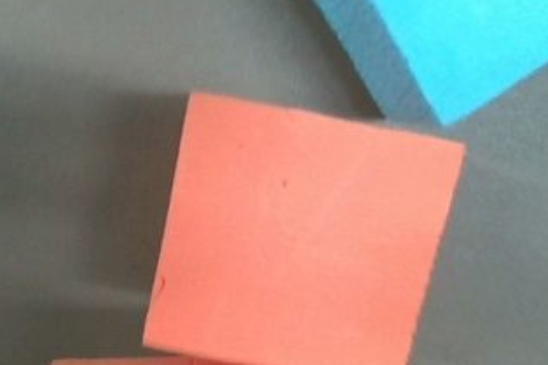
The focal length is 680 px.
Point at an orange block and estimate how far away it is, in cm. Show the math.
Pixel: (306, 224)
Endpoints: (168, 217), (430, 268)
Span in the image = sqrt((430 - 168)**2 + (268 - 217)**2) = 267 px
Physical span ~ 5.9 cm
Distance = focal length * physical span / span in the image = 680 * 5.9 / 267 = 15.0 cm
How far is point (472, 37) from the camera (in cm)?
14.2
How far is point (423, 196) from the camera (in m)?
0.148
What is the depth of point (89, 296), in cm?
21.7
